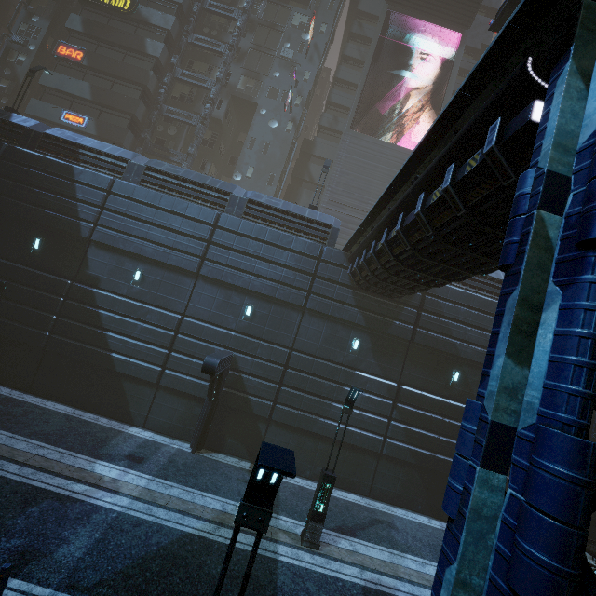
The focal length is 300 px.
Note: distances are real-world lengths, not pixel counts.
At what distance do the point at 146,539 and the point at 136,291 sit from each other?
36.5 feet

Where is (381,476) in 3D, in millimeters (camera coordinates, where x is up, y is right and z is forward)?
(-9215, 4307, 15398)

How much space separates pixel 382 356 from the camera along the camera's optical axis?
52.7 ft

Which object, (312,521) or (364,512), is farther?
(364,512)

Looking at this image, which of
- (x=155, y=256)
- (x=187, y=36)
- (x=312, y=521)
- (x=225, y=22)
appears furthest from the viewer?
(x=225, y=22)

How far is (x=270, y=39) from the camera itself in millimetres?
31656

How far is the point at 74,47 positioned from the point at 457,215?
1493 inches

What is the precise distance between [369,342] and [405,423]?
15.2 feet

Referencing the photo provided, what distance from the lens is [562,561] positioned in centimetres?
223

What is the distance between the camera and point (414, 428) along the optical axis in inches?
614

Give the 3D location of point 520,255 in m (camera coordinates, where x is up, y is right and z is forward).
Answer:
(0.50, 2.64, 3.54)

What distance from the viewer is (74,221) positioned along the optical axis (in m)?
15.8

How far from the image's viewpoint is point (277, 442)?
15312mm

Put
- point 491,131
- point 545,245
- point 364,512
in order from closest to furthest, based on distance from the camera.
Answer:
point 545,245 → point 491,131 → point 364,512

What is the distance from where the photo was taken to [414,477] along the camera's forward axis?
50.8 feet

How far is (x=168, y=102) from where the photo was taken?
98.9 ft

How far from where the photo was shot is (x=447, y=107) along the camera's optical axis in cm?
606

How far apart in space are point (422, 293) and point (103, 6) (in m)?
38.0

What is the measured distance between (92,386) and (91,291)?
481 centimetres

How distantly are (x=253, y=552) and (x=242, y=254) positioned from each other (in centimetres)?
1420

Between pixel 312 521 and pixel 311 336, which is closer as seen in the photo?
pixel 312 521

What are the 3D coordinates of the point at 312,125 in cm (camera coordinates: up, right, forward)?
(2529, 211, 4362)

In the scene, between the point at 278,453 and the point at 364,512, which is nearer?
the point at 278,453
